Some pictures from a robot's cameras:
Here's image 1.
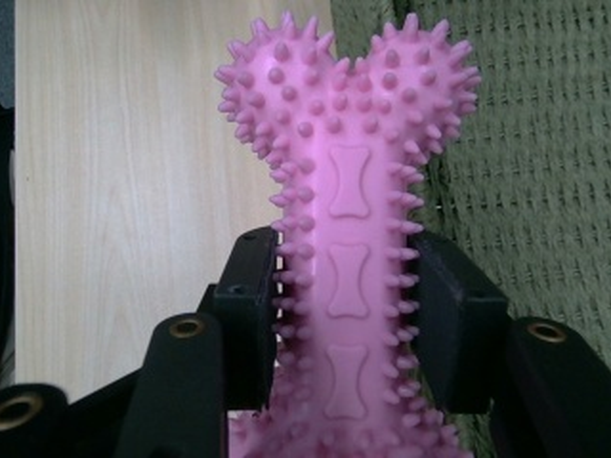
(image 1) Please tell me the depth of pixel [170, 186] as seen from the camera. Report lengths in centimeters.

28.5 cm

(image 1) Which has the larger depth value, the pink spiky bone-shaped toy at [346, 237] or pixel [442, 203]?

pixel [442, 203]

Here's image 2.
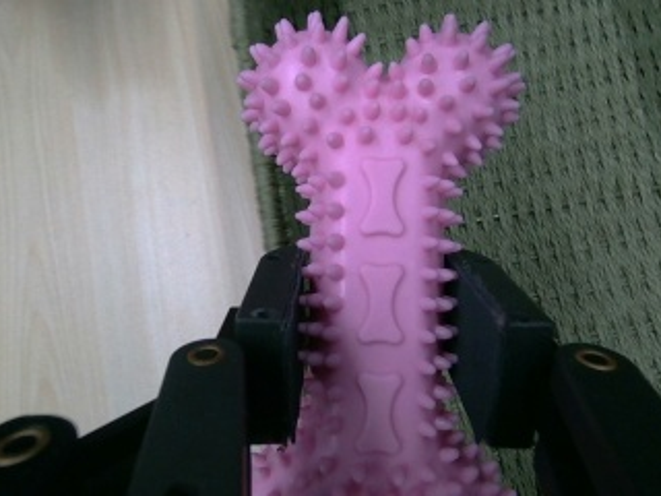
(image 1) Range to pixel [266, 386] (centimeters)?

7.2 cm

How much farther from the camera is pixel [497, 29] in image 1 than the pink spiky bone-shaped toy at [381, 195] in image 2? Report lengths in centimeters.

22.7 cm

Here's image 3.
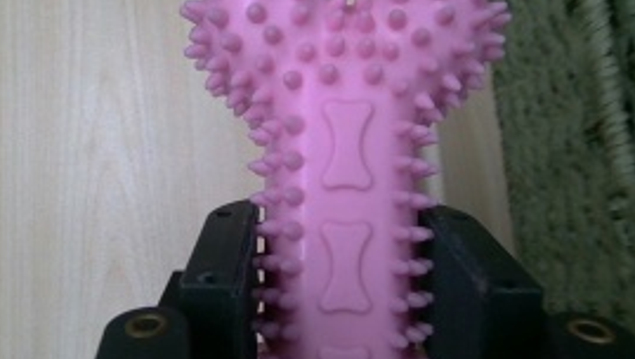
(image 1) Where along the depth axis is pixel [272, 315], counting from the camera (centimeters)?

7.7 cm

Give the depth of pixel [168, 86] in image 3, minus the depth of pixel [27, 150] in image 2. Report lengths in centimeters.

-7.5 cm

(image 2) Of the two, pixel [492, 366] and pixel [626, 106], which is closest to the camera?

pixel [492, 366]

